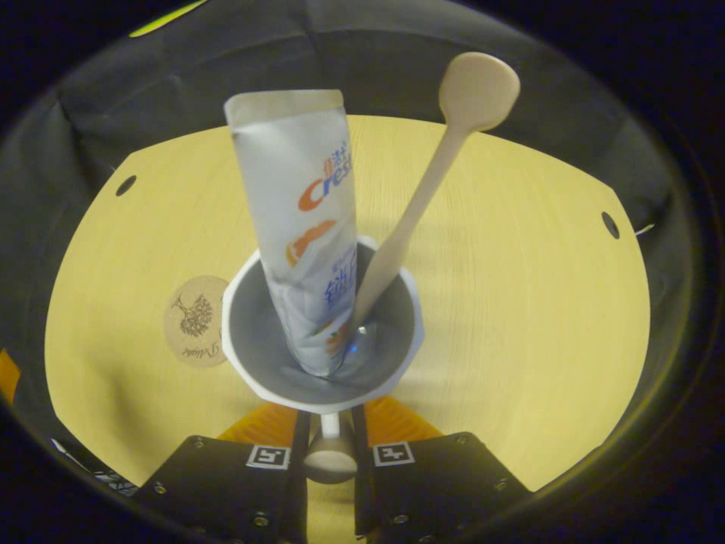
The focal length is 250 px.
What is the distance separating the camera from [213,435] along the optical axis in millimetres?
145

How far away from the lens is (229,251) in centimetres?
22.3

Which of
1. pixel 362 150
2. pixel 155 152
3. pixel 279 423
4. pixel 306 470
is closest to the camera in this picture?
pixel 306 470

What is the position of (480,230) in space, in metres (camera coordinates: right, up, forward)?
(0.123, 0.050, 0.234)

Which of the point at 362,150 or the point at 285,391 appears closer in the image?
the point at 285,391

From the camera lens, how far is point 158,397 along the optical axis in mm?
155

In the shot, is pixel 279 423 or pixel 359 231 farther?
pixel 359 231

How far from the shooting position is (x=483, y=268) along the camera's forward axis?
8.47 inches

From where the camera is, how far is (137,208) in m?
0.27

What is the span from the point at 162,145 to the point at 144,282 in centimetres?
43.2

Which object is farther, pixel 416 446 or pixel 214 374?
pixel 214 374

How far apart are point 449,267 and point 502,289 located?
0.06 meters

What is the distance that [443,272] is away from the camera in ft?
0.70

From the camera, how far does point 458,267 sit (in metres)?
0.22

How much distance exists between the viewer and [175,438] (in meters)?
0.14

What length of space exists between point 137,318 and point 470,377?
1.135 ft

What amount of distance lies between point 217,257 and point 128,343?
166mm

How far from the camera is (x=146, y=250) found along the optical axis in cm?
22.9

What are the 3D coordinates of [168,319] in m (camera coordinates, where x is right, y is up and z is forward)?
(-0.195, -0.051, 0.191)

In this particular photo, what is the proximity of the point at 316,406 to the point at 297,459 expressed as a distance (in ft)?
0.08

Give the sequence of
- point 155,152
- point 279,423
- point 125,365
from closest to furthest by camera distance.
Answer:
1. point 279,423
2. point 125,365
3. point 155,152

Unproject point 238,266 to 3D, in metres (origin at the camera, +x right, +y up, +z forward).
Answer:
(-0.117, 0.008, 0.216)

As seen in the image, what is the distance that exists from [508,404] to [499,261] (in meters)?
0.15
